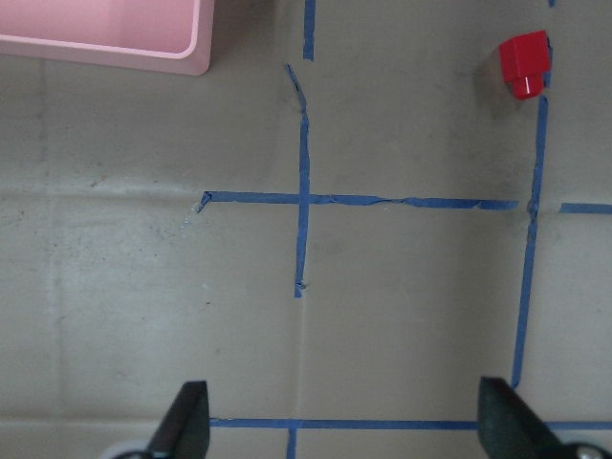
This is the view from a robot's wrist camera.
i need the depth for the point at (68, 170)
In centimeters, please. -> It's 43.8 centimeters away.
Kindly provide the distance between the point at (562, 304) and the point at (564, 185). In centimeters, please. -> Roughly 12.8 centimeters in a straight line.
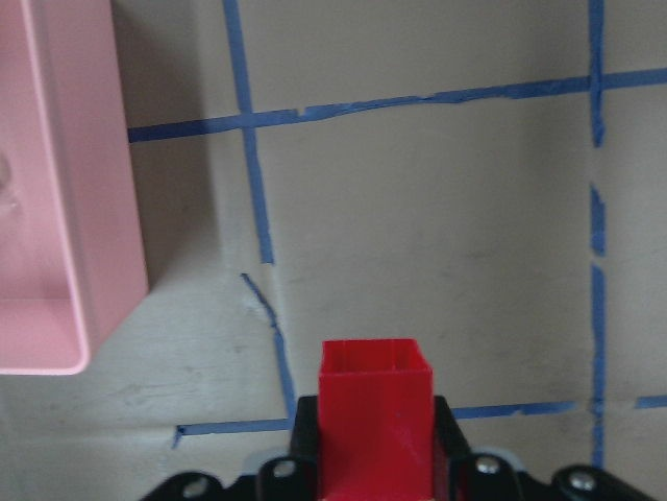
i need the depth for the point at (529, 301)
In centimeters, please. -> It's 35.9 centimeters away.
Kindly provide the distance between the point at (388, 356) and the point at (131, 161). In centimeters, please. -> Roughly 27.7 centimeters in a straight line.
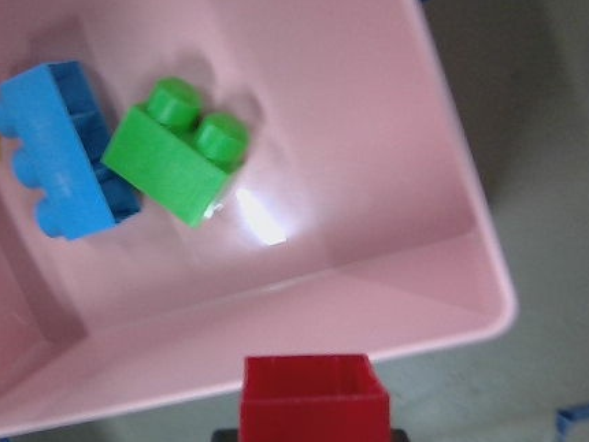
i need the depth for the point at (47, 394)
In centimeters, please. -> It's 35.3 centimeters away.
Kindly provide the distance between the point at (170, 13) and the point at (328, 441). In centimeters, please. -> Roughly 28.2 centimeters in a straight line.
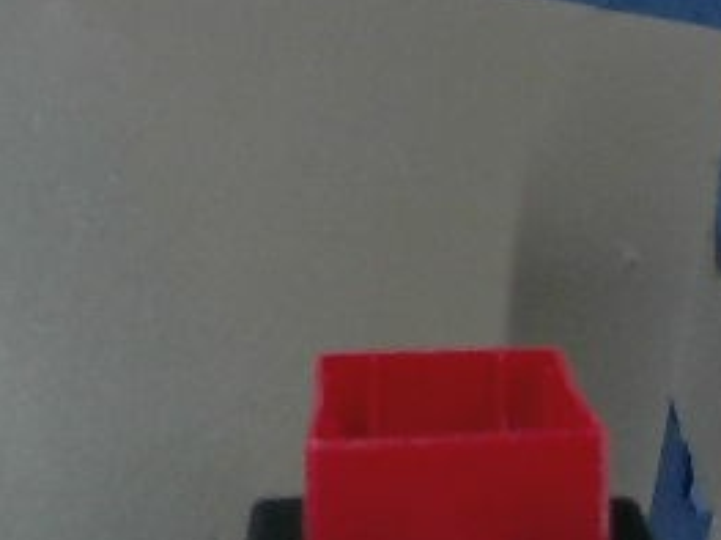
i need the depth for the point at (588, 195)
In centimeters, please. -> It's 20.5 centimeters away.
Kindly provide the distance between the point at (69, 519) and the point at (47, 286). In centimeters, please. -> Roughly 3.8 centimeters in a straight line.
